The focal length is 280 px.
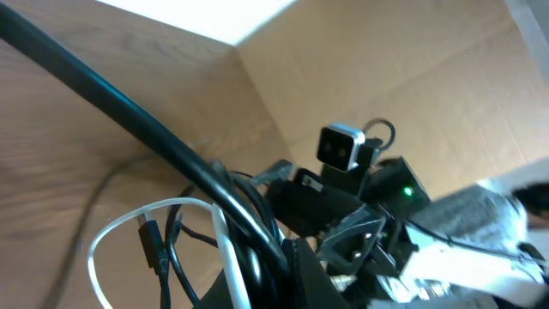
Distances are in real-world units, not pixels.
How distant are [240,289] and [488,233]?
127.1 centimetres

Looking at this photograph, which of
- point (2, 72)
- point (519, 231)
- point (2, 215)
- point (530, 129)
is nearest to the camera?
point (2, 215)

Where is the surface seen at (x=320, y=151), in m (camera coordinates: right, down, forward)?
(0.048, -0.004, 0.307)

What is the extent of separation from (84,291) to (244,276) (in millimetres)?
315

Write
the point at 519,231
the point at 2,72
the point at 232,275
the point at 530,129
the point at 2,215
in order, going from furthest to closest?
1. the point at 519,231
2. the point at 530,129
3. the point at 2,72
4. the point at 2,215
5. the point at 232,275

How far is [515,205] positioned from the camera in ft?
3.355

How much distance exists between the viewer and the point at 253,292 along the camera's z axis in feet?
0.236

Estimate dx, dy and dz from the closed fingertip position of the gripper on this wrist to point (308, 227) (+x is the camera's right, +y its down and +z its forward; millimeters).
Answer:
(35, 44, 205)

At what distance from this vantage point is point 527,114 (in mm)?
821

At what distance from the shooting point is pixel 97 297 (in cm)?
29.8

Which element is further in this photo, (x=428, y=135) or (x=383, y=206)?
(x=428, y=135)

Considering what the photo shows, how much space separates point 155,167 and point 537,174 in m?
1.293

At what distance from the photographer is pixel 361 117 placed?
95.9 centimetres

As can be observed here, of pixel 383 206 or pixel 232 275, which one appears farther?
pixel 383 206

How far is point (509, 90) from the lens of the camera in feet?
2.689

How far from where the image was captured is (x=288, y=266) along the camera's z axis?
0.258ft

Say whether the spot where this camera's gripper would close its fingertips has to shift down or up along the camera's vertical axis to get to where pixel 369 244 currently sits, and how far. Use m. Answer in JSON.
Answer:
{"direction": "down", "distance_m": 0.049}

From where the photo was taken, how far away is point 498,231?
3.319 feet

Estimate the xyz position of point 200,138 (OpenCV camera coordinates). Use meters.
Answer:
(-0.164, -0.035, 0.599)

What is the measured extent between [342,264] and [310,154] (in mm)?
804

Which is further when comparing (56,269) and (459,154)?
(459,154)

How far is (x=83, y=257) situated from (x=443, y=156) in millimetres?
981

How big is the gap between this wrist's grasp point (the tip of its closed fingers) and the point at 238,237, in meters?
0.024

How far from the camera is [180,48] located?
2.296ft

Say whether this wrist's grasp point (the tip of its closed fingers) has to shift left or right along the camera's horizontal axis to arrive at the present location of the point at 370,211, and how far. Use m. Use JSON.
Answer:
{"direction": "right", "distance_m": 0.088}

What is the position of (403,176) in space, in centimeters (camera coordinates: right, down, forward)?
(15.0, 2.5, 32.8)

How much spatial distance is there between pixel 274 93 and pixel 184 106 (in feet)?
1.574
